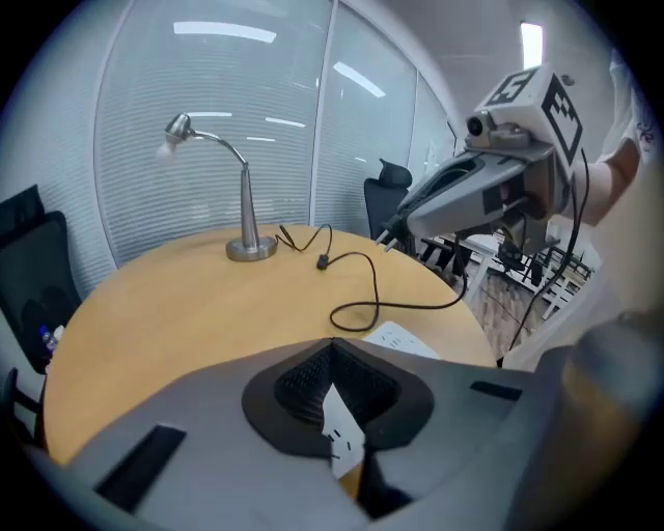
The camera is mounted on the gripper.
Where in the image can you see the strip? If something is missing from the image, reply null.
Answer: 407,339
